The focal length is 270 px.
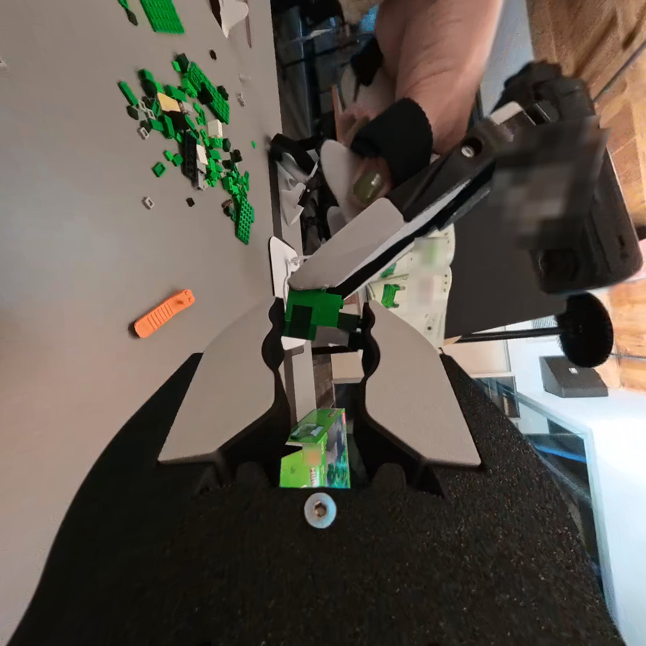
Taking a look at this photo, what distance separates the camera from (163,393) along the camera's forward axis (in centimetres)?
7.7

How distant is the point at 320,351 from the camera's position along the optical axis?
4.956 feet

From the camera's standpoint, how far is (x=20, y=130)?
0.551 feet

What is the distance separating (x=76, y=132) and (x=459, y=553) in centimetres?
31.3

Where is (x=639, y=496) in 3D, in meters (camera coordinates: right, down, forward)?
(2.445, 1.337, 2.094)

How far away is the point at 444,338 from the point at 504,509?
60.0cm

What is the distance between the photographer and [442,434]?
6.7 cm

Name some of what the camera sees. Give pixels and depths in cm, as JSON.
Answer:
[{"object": "table", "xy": [70, 244], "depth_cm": 18.8}]

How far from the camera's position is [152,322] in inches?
9.50

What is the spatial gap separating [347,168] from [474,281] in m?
0.523

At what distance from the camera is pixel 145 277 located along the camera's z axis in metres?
0.246

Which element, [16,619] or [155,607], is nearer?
[155,607]

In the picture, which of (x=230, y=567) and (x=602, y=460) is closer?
(x=230, y=567)

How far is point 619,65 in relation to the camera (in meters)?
2.651

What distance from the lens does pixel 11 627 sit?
0.471 feet

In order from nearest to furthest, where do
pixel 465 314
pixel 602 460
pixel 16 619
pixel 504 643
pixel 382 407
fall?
pixel 504 643, pixel 382 407, pixel 16 619, pixel 465 314, pixel 602 460

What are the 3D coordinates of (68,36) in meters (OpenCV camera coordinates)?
(-0.189, -0.212, 0.201)

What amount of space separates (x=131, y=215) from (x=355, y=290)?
0.209 metres
